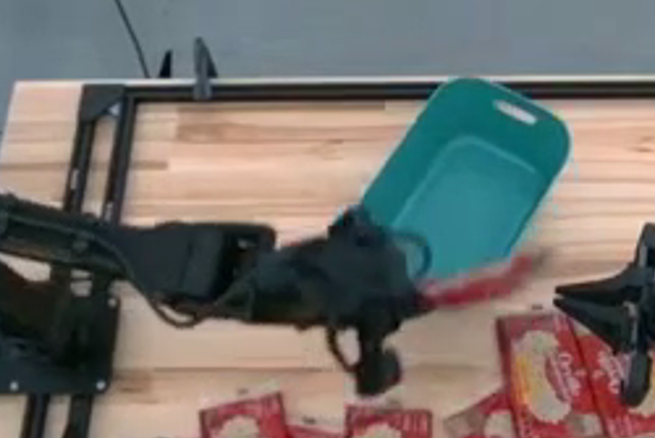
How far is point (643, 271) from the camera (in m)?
0.818
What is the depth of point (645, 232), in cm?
83.2
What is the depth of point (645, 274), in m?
0.817
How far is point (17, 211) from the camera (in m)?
0.659
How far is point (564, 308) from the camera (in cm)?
82.1
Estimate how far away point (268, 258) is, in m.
0.671
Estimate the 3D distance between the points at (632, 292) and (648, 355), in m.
0.081
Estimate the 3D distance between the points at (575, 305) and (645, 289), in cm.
7.0
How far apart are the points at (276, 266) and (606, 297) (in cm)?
35.1
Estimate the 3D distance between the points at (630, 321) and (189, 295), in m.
0.405
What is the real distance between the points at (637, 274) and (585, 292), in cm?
5.4
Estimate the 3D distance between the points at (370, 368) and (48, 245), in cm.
28.8
